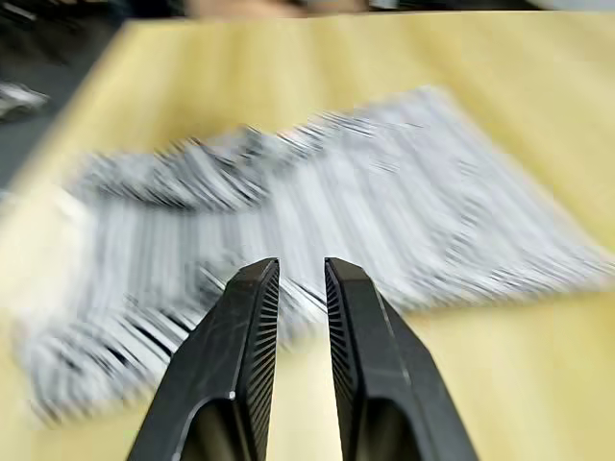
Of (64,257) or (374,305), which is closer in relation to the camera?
(374,305)

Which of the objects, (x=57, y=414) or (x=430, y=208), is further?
(x=430, y=208)

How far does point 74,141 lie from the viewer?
32.4 cm

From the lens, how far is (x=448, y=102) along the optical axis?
37.9 centimetres

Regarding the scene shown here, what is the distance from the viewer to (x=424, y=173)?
29.9 centimetres

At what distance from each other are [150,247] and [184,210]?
44 millimetres

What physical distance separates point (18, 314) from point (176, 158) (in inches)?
7.02

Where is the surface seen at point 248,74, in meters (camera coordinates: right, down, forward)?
(-0.084, -0.249, 0.421)

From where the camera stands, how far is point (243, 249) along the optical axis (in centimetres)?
24.1

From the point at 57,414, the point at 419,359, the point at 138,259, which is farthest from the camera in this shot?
the point at 138,259

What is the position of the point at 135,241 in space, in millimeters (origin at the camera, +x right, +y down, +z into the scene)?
(-142, -5, 243)

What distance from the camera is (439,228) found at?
10.10 inches

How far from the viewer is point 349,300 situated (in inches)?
2.73

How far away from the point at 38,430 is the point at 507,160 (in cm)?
44.4

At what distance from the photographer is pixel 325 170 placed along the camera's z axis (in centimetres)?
29.9

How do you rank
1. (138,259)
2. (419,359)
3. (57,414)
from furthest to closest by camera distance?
(138,259), (57,414), (419,359)

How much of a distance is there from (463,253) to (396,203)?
0.07m

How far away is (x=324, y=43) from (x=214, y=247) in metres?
0.43

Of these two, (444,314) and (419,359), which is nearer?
(419,359)

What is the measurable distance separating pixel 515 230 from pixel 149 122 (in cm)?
40.5

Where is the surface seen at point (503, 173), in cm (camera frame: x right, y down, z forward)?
(20.1, -7.6, 29.9)

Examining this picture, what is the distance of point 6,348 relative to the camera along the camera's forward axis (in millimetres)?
190

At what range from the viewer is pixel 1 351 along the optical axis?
0.19m
